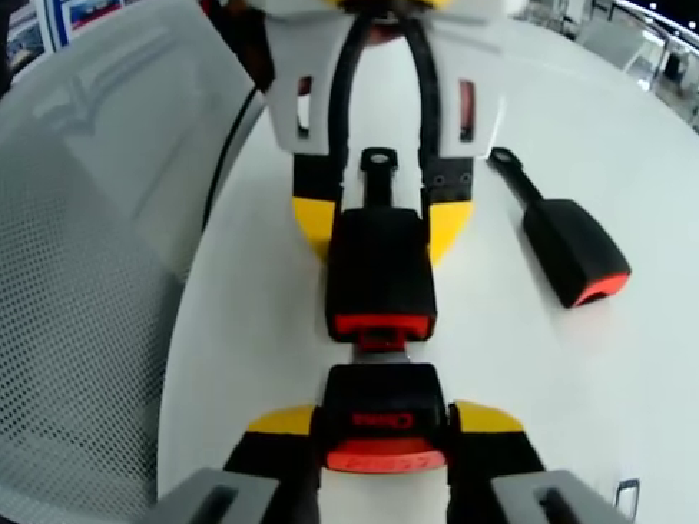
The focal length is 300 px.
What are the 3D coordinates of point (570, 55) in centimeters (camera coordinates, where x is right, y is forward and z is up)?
(69.4, 60.2, 68.8)

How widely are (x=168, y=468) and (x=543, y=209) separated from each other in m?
0.264

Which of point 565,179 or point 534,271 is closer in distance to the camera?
point 534,271

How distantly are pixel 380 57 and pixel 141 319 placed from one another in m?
0.473

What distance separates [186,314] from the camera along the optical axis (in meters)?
0.160

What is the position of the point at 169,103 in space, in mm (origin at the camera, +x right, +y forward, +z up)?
(-159, 202, 137)

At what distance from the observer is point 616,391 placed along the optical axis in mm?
109

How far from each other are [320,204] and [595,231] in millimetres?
165

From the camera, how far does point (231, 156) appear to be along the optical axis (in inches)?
10.22

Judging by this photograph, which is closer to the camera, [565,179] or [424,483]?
[424,483]

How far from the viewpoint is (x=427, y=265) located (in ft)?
0.472

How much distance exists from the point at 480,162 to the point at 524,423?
198mm

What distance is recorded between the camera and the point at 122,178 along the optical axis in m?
0.162

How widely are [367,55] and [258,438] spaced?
52.5cm

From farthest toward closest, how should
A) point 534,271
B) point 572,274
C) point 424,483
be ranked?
point 534,271 → point 572,274 → point 424,483

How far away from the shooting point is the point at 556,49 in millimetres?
621

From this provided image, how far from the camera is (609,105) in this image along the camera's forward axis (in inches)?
13.76

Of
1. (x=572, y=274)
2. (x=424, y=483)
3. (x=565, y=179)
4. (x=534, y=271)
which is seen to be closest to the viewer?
(x=424, y=483)

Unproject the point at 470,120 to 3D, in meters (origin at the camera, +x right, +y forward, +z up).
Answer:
(0.049, 0.109, 0.059)

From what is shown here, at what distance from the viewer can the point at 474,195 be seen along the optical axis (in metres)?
0.201

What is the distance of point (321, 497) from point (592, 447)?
0.138m

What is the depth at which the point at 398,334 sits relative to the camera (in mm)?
133

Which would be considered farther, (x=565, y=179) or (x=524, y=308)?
(x=565, y=179)
